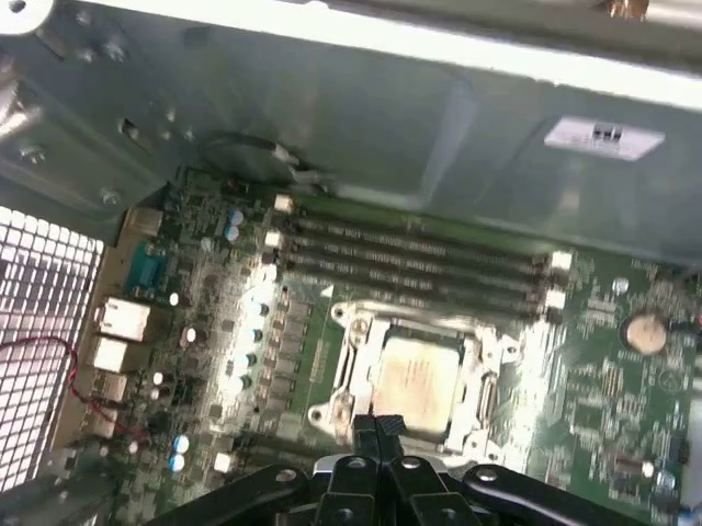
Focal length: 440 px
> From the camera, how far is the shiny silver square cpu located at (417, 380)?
227 mm
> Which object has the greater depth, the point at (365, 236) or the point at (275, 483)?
the point at (365, 236)
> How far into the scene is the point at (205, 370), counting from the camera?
240 mm
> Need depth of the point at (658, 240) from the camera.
212 mm
